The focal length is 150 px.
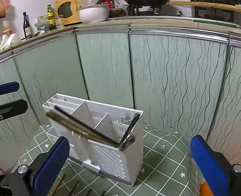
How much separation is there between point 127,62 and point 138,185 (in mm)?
580

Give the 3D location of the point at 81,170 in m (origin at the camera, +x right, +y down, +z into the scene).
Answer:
(-0.108, 0.200, 0.369)

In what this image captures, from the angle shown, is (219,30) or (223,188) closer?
(223,188)

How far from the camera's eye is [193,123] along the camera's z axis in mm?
647

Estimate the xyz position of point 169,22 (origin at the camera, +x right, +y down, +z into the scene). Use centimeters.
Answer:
(18.9, -29.6, 50.9)

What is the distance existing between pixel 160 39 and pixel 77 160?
0.535m

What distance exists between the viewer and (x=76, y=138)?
11.51 inches

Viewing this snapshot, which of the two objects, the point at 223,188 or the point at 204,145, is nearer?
the point at 223,188

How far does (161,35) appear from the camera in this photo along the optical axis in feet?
1.826

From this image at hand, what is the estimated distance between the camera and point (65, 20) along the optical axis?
3.718ft

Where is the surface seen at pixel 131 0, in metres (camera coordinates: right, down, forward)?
(0.057, -0.580, 0.753)

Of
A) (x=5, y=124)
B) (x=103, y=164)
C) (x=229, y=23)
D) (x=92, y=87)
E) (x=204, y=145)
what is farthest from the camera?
(x=92, y=87)

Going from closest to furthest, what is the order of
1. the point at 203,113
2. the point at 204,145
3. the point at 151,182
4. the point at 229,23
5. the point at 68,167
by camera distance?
the point at 204,145 → the point at 151,182 → the point at 68,167 → the point at 229,23 → the point at 203,113

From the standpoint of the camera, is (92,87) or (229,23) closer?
(229,23)

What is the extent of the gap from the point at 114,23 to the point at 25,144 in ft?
3.034

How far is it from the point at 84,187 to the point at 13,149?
0.760m

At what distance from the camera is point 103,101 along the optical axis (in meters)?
1.065

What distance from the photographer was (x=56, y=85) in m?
0.925

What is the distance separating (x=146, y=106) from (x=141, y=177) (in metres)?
0.501

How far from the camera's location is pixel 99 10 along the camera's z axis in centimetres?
75.1

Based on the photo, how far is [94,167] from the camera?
0.335 meters

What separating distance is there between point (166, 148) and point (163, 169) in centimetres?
7.2

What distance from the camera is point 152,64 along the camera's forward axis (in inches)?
25.85
